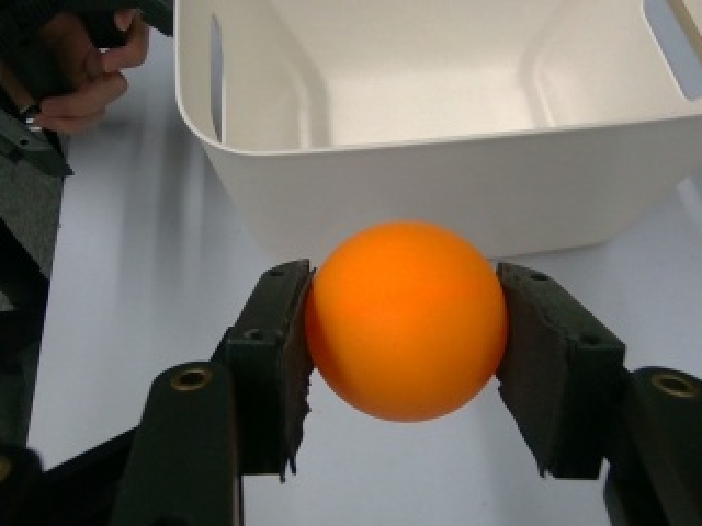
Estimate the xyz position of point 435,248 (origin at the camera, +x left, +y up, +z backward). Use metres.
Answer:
(-0.016, 0.003, -0.088)

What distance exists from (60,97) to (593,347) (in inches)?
13.25

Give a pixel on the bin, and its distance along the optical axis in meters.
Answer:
[483, 121], 0.364 meters

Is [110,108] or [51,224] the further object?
[51,224]

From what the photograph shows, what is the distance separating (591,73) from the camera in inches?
13.30

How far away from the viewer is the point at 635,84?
29.9cm

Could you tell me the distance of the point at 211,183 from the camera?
348 millimetres

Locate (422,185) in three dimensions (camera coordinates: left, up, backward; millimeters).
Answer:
(-32, 34, -211)

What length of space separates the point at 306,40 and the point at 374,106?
69mm

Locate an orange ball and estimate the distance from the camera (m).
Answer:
[402,321], 0.080 m

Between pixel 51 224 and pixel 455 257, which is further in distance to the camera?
pixel 51 224

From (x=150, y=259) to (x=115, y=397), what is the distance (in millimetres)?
91

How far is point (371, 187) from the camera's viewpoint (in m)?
0.21

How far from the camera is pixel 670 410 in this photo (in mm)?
60

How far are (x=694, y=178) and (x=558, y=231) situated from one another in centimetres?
15.0

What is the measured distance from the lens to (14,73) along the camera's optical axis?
280 millimetres

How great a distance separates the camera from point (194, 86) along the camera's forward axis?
0.687 feet

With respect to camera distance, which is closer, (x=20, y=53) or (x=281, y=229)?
(x=281, y=229)

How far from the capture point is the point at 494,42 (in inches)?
14.21
